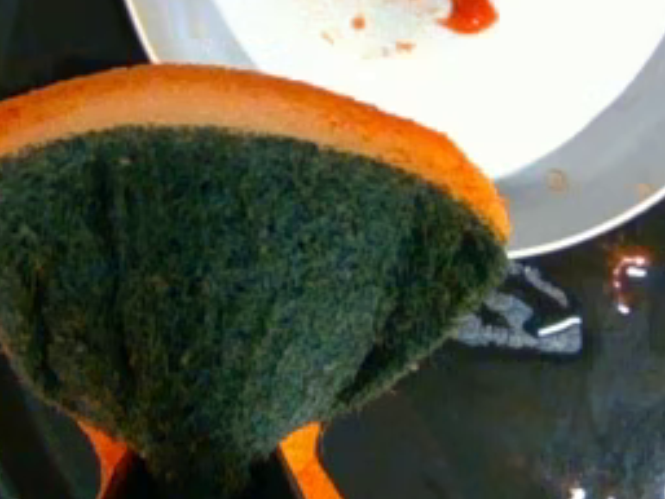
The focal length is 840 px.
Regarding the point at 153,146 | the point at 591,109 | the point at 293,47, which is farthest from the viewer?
the point at 591,109

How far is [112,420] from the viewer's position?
0.260 ft

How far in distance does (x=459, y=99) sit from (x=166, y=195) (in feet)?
0.565

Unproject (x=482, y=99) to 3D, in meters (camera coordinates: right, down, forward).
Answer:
(0.040, -0.041, 0.235)

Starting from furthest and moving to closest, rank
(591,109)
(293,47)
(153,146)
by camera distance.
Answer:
(591,109) > (293,47) > (153,146)

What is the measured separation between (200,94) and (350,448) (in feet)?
0.608

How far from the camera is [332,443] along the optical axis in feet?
0.797

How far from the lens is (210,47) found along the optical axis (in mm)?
211

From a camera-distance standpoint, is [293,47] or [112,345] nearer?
[112,345]

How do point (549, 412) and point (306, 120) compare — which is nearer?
point (306, 120)

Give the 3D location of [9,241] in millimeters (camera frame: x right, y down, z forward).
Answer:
(-29, -1, 73)

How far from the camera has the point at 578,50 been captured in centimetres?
24.1

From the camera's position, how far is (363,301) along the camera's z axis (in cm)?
8.1

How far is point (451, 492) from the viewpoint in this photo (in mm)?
256

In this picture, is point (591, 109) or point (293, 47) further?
point (591, 109)

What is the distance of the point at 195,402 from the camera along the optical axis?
7.7cm

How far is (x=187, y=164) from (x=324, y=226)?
0.014 meters

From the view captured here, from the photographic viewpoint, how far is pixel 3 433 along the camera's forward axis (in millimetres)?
203

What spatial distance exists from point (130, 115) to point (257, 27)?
0.495 feet

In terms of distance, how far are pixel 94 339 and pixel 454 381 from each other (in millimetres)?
185

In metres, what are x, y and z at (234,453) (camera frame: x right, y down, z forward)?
(-0.009, 0.019, 0.079)

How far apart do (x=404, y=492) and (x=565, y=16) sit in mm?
141

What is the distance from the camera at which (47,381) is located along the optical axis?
3.11 inches
